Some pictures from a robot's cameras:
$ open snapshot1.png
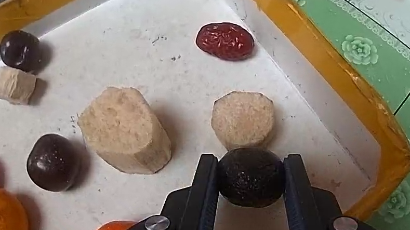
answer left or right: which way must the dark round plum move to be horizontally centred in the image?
Right.
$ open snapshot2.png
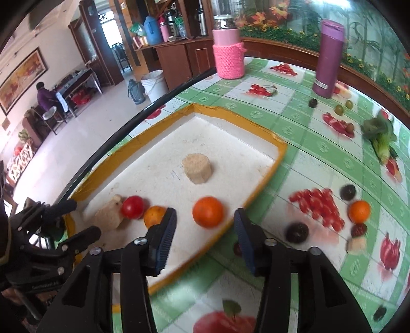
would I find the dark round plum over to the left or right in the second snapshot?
Right.
